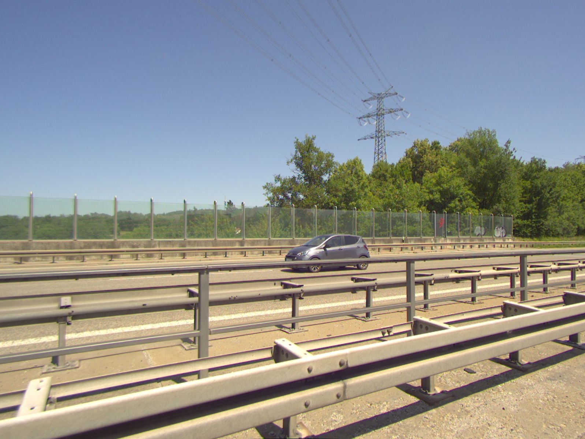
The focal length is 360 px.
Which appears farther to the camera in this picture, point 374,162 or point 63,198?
point 374,162

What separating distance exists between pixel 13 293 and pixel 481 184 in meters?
47.9

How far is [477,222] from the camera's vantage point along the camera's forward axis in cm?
3894

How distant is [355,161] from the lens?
60.9 meters

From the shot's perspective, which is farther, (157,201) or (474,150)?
(474,150)

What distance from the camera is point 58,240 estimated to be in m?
19.8

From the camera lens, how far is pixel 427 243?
34.6 metres

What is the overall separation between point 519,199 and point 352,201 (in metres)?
26.6

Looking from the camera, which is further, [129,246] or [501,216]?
[501,216]

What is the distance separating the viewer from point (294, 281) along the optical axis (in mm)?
5401

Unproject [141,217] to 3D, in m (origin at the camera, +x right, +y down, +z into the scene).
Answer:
(-9.12, -0.13, 21.90)

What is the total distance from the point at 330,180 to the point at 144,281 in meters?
41.7

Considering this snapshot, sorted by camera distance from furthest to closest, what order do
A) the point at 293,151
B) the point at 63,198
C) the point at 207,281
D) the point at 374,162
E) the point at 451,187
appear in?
the point at 374,162 > the point at 293,151 > the point at 451,187 > the point at 63,198 > the point at 207,281

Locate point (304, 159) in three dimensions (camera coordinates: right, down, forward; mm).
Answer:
(1797, -8588, 53509)

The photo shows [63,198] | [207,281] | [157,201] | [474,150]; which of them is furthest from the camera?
[474,150]

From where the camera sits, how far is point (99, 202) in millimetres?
20926

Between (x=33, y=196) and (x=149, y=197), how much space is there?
5749mm

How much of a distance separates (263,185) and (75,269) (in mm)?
41554

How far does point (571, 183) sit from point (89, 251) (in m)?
76.3

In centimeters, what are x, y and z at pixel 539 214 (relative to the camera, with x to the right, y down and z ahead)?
(3530, -70, 5074)

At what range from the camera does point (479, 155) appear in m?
45.1

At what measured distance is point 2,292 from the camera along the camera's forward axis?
8996mm

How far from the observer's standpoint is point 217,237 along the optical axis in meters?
24.2
